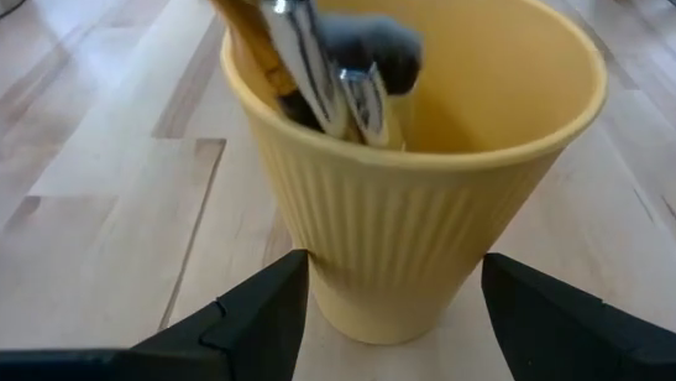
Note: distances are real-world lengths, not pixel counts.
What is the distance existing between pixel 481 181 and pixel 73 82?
0.938 ft

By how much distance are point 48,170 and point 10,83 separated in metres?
0.099

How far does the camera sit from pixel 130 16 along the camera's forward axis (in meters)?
0.329

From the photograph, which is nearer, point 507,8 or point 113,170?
point 507,8

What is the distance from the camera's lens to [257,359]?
70 mm

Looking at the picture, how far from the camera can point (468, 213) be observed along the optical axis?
76mm

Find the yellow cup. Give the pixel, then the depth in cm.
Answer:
[413,157], 6.5 cm

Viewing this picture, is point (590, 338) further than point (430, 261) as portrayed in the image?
No

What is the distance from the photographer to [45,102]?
252mm

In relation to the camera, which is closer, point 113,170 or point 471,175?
point 471,175

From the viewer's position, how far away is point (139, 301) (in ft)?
0.530

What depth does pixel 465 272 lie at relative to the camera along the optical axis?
106 mm

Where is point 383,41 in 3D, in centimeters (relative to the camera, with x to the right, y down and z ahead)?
(1.0, -3.3, 8.9)

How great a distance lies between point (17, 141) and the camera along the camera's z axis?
227 mm

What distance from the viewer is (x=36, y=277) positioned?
17.0cm

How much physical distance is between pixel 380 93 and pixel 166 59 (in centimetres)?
25.0

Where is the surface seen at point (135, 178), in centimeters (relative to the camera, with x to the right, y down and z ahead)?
(-10.2, -0.6, 20.7)

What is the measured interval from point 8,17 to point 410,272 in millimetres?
389
